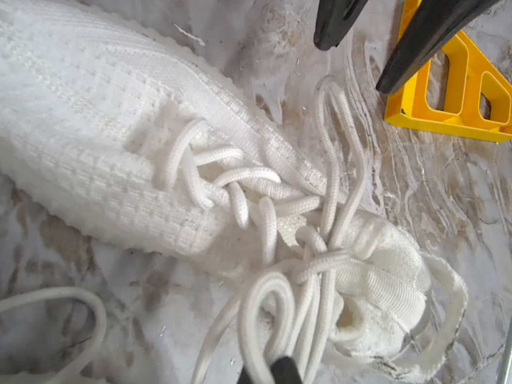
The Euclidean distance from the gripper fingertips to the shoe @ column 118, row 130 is ten centimetres.
